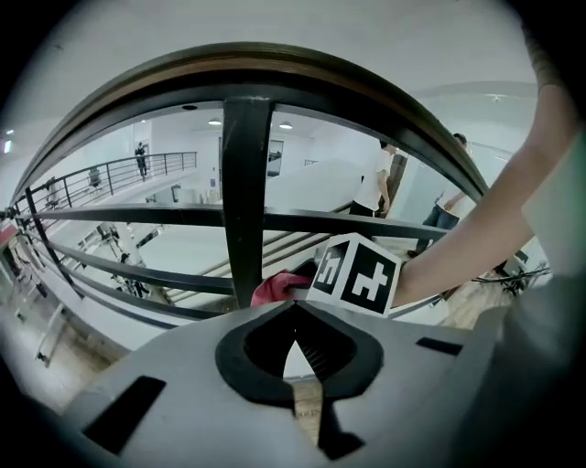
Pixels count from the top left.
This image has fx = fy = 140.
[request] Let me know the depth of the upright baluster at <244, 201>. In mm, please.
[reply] Close to 205 mm.
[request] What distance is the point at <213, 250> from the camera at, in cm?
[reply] 202.9 cm.
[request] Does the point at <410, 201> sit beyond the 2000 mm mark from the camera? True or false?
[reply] true
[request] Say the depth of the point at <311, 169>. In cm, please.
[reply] Roughly 164.9 cm.
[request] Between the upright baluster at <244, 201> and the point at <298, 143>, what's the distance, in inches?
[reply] It comes to 310.3 in.
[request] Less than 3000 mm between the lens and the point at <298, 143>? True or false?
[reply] false
